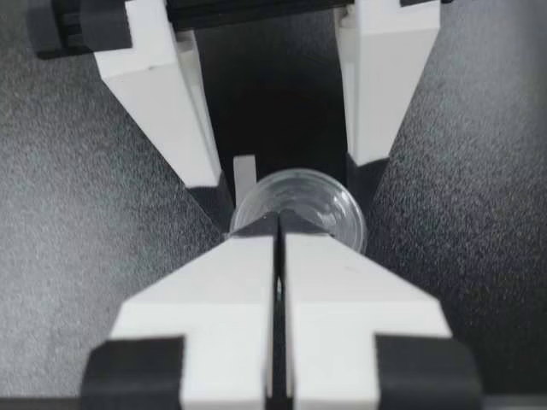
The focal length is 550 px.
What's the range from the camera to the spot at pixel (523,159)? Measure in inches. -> 8.5
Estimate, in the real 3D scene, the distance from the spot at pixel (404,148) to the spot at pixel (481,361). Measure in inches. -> 3.4
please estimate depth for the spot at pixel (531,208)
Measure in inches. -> 8.2
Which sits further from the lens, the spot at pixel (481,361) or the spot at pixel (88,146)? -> spot at pixel (88,146)
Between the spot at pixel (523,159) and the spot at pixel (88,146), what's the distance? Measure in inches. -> 6.9
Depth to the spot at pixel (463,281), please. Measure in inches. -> 8.0
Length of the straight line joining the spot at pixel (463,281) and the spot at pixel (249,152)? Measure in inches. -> 3.8
